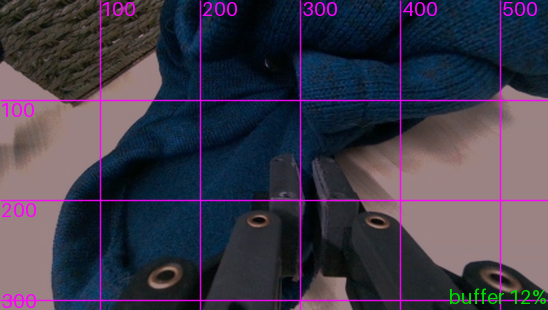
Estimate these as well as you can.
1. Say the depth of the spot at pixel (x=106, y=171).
4.7 inches
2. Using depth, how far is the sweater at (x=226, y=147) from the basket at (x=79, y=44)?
6.5 inches
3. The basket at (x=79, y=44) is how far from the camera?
8.1 inches
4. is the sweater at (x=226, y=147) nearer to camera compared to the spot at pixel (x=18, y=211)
Yes
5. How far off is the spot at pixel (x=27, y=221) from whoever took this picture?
7.5 inches
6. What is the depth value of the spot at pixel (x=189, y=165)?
4.9 inches
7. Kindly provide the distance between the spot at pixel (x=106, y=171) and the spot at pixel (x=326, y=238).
3.8 inches
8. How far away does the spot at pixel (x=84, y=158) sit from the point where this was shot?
8.0 inches
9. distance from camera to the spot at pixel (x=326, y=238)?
2.9 inches
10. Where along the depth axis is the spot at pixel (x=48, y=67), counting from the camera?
8.1 inches
